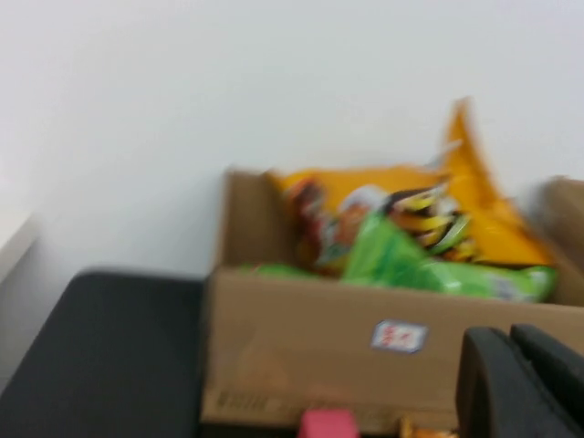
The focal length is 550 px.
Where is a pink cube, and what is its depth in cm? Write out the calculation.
Location: (319, 423)
Edge pixels: (301, 423), (355, 423)
Span in pixels = 355 − 301 = 54 px
Actual span ≈ 4.4 cm
Depth = focal length × actual span / span in pixels = 550 × 4.4 / 54 = 44.8 cm
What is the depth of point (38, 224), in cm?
60.9
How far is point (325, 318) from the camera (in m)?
0.394
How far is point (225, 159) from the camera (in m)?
0.580
